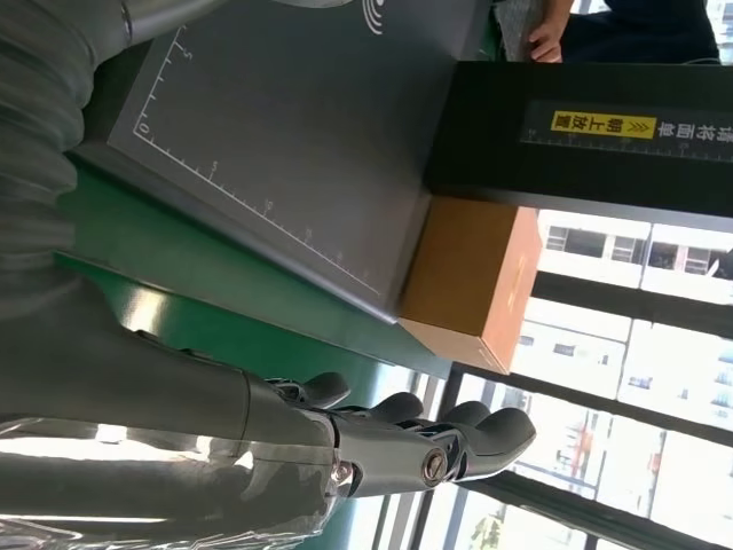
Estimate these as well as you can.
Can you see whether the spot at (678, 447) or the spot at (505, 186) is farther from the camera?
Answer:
the spot at (678, 447)
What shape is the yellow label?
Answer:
The yellow label is a long rectangle.
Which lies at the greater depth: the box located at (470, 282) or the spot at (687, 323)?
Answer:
the spot at (687, 323)
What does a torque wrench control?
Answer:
How tightly a bolt is turned
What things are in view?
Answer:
Robot hand, cardboard box, dark platform, yellow label, windows, person's hand
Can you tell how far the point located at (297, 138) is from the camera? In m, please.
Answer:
0.33 m
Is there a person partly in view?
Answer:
Yes, a person's hand shows at the top.
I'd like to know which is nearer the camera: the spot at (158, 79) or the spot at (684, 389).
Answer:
the spot at (158, 79)
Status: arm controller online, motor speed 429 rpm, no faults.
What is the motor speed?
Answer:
429 rpm
